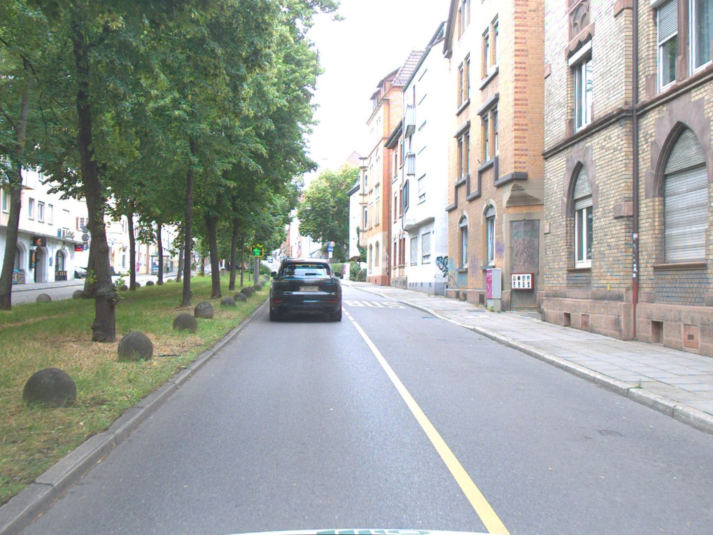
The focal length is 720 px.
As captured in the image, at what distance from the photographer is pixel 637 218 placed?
15200 millimetres

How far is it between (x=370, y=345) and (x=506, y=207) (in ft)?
39.9

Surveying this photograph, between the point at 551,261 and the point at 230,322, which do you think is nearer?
the point at 230,322

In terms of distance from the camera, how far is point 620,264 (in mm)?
15642

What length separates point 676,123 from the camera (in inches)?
542

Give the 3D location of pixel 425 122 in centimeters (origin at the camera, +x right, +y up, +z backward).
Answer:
(368, 740, -3866)

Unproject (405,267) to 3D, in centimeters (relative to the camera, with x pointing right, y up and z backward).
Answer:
(311, 0, -4603)

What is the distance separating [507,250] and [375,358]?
1346 centimetres

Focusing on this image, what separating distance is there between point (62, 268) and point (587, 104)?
4924cm

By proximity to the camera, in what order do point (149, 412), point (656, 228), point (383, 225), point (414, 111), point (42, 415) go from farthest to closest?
1. point (383, 225)
2. point (414, 111)
3. point (656, 228)
4. point (149, 412)
5. point (42, 415)

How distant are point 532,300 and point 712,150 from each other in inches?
460

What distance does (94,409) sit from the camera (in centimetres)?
680

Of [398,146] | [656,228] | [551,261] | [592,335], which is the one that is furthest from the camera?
[398,146]

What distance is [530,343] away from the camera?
47.1 feet

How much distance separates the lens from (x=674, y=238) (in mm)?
14216

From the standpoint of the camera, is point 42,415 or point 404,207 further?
point 404,207

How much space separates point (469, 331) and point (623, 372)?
7.73 m

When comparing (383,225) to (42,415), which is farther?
(383,225)

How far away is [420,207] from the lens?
39737 mm

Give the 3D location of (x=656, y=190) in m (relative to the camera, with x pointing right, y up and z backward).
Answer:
(6.01, 1.47, -14.59)

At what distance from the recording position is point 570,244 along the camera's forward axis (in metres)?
18.7

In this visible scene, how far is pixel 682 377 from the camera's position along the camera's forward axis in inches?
399

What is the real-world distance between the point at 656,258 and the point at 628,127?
2.72 meters
